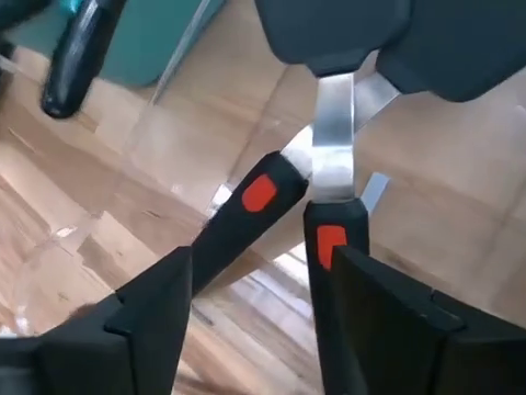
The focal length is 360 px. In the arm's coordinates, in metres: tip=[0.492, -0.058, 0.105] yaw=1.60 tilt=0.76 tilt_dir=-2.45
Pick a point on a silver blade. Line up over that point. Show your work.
Silver blade: pixel (376, 92)
Going straight down, the gripper lands at: (317, 262)
Error right in the image ≈ 0.030 m
Error up in the image ≈ 0.073 m
Image right, in the arm's axes = (cos(yaw), sin(yaw)) = (cos(1.60), sin(1.60)) = (-0.029, 1.000)
Image up, in the arm's axes = (-sin(yaw), cos(yaw)) = (-1.000, -0.029)
Move = error right × image right + error up × image up = 0.030 × (-0.029, 1.000) + 0.073 × (-1.000, -0.029) = (-0.074, 0.028) m
Target = tip + move = (0.492, -0.058) + (-0.074, 0.028) = (0.418, -0.030) m
Distance to move = √((-0.074)² + 0.028²) = 0.079 m
Lined up before moving (within 0.02 m)? 0.079 ≥ 0.02, so no
